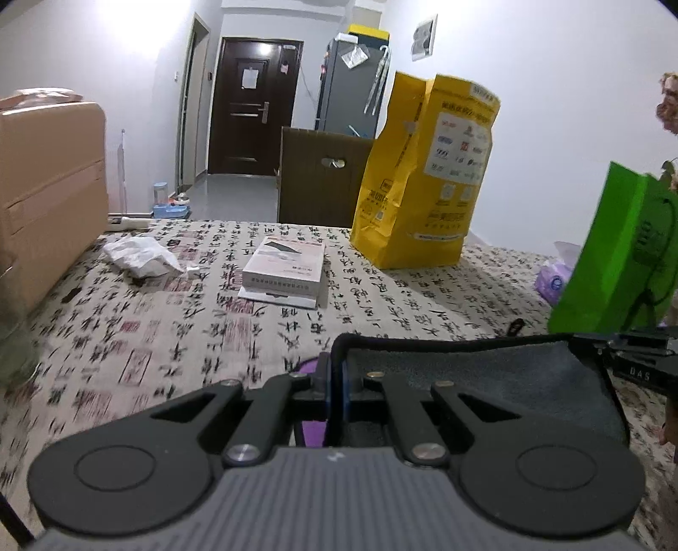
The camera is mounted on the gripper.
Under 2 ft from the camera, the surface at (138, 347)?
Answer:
Yep
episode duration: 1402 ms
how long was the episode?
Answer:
The episode lasted 1402 ms.
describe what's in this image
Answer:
A black gripper reaches over a table with a patterned cloth holding a yellow bag, a green bag, a small white box, a crumpled tissue and a cardboard box, with a dark door in the background.
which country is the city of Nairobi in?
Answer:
Nairobi is in Kenya.
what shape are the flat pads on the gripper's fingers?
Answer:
rounded discs
